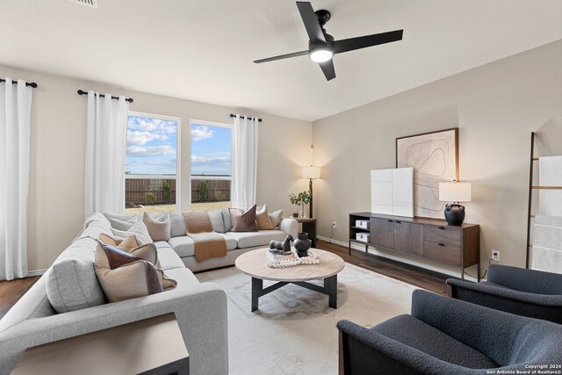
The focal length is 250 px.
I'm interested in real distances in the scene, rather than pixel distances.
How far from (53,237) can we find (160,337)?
3655mm

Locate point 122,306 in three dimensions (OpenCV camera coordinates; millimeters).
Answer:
(-788, 594, 1229)

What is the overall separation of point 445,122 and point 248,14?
2983mm

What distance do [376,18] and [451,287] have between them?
2.28 meters

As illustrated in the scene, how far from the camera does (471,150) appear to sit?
10.6ft

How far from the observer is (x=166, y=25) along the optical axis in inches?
91.7

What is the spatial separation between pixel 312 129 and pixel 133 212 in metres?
4.10

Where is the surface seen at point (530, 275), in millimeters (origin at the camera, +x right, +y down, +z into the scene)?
(1762, 619, 1744)

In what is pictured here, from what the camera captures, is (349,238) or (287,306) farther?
(349,238)

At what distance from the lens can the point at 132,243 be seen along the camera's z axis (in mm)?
1925

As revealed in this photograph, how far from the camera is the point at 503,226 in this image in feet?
9.64

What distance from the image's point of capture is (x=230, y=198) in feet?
16.4

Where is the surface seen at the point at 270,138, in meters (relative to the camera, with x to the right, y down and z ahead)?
(-0.24, -1.07, 5.36)

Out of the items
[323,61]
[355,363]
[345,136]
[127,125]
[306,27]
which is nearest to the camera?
[355,363]

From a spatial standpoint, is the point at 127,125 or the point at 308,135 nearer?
the point at 127,125

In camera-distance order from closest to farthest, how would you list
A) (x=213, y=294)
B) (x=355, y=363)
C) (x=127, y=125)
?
(x=355, y=363) < (x=213, y=294) < (x=127, y=125)

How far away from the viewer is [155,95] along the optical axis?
420 centimetres

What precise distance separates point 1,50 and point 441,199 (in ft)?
17.8

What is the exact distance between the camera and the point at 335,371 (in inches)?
64.0

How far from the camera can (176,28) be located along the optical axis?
93.8 inches

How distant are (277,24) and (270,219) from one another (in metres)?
3.01

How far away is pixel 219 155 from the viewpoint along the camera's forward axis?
492cm

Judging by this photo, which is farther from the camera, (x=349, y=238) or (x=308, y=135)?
(x=308, y=135)
